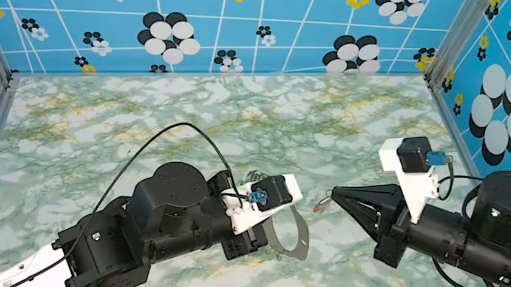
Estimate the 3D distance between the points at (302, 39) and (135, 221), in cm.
85.2
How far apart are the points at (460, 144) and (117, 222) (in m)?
0.99
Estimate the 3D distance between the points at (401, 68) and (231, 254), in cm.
91.7
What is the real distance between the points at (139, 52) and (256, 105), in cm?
34.1
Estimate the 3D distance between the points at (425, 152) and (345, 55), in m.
0.78
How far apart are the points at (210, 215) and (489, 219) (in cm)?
28.1
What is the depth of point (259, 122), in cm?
112.6
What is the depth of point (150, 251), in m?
0.50
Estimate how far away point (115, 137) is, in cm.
109.9
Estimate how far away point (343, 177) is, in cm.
102.7
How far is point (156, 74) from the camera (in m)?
1.26
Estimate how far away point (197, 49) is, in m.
1.21
